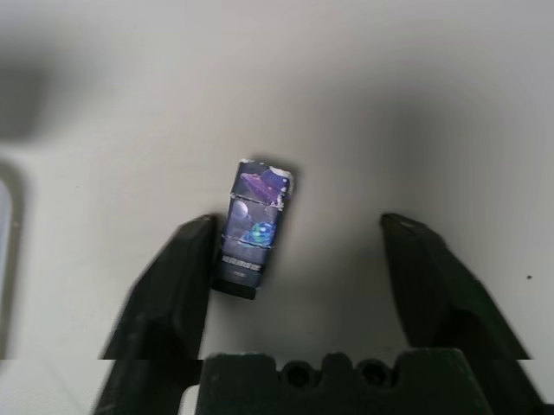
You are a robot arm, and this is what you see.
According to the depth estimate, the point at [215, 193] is 0.12 meters from the camera.
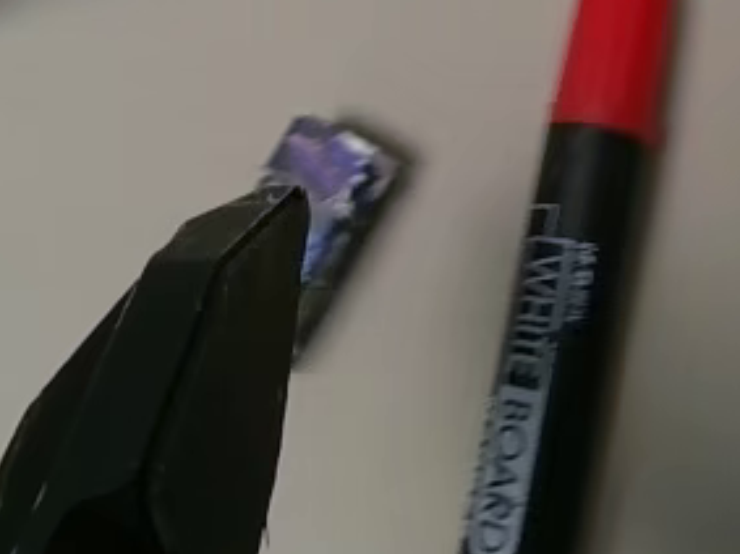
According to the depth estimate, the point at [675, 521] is 0.16 meters from the camera.
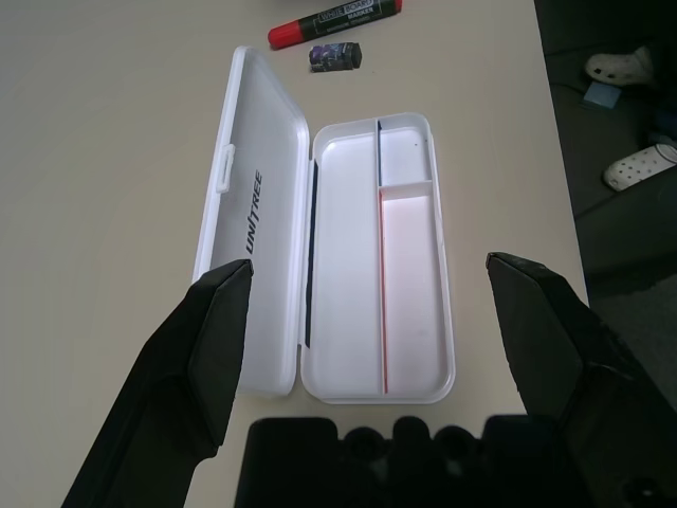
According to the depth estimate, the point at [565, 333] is 0.08 meters from the camera.
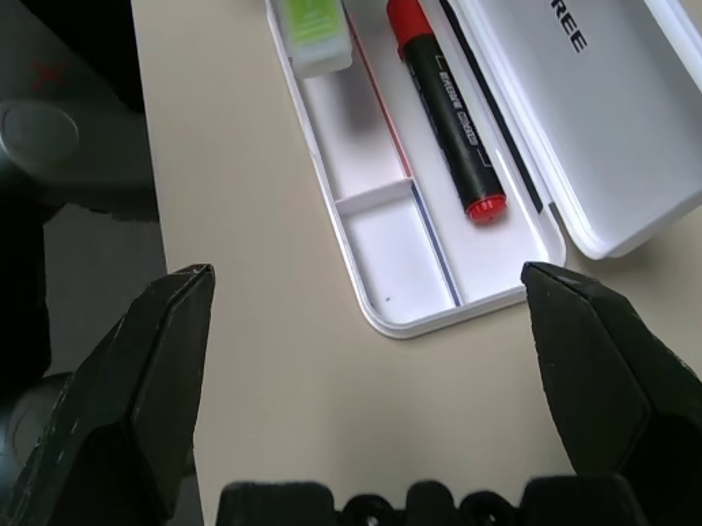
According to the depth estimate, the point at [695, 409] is 0.08 meters from the camera.
